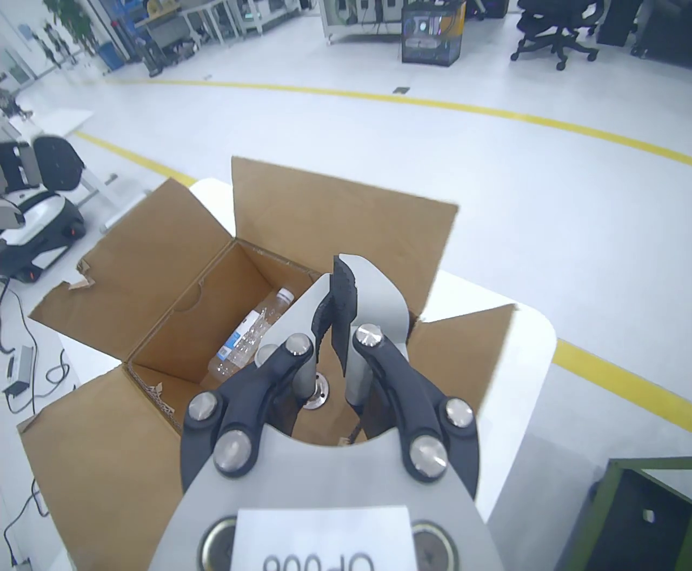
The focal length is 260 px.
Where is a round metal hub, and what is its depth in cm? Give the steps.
Position in the image: (323, 381)
Endpoints: (312, 409), (325, 377)
Size in the image = √((325 − 312)² + (409 − 377)²) = 35 px
Real size ≈ 5.1 cm
Depth = focal length × real size / size in the image = 260 × 5.1 / 35 = 37.9 cm
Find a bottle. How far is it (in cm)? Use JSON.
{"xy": [241, 345], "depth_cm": 41.6}
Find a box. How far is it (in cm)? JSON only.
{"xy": [171, 284], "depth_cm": 36.2}
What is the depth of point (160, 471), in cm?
23.8
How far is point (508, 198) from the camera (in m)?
1.268
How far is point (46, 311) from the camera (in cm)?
26.6
